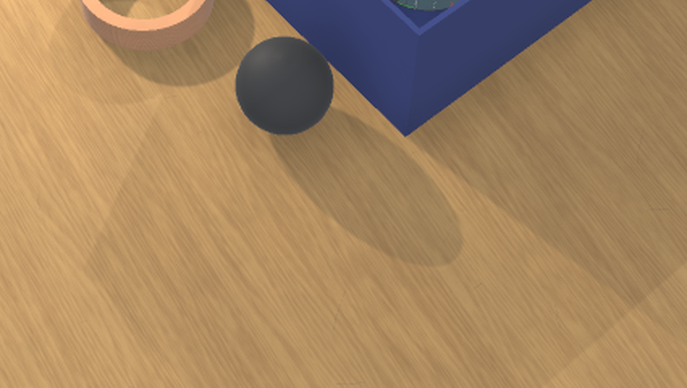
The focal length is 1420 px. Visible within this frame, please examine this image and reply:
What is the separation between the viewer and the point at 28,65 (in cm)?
101.2

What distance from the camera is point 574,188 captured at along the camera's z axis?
97.7cm

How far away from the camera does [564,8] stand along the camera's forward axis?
1.032 meters

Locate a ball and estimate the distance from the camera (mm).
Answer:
(285, 86), 937 mm

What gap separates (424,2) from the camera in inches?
40.57

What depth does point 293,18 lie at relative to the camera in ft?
3.368

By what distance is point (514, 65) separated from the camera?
1027 mm
